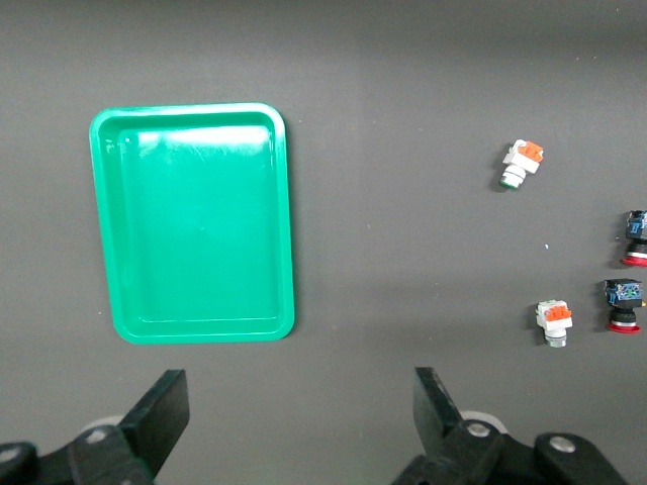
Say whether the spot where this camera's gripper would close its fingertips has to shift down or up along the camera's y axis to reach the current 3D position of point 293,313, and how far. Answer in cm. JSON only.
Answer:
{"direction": "down", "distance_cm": 3.4}

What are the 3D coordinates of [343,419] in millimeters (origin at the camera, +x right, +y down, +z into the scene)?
(26, 274, 619)

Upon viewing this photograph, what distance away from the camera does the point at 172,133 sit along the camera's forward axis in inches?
21.62

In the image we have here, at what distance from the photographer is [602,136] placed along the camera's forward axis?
546 millimetres

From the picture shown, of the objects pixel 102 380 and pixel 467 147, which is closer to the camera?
pixel 467 147

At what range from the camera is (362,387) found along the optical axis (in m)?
0.61

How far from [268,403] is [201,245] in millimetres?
270

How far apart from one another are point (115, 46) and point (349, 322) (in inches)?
20.04

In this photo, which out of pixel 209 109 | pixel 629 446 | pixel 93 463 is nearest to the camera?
pixel 93 463

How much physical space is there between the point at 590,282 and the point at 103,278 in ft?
2.39

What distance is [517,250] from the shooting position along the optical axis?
573 mm

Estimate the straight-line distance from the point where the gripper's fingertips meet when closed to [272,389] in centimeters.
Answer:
48.1

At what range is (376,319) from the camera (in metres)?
0.59

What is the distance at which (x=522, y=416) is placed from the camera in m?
0.61

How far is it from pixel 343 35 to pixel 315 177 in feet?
0.63

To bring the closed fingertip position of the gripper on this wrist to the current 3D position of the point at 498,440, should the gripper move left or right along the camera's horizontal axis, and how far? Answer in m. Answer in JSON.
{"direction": "right", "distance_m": 0.056}

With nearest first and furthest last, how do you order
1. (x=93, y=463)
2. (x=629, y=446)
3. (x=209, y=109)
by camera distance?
(x=93, y=463), (x=209, y=109), (x=629, y=446)

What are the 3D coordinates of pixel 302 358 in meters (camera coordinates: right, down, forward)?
(-0.037, 0.171, 0.602)

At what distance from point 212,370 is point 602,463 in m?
0.59

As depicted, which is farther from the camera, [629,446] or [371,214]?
[629,446]

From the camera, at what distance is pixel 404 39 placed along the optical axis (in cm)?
52.7

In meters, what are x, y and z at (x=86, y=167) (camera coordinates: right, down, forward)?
(-0.345, -0.114, 0.558)

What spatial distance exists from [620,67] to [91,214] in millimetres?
772

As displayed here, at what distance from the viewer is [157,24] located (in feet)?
1.73

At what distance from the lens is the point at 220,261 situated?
57.7 cm

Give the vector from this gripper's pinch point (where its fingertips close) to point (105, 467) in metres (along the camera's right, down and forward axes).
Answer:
(-0.040, -0.012, -0.076)
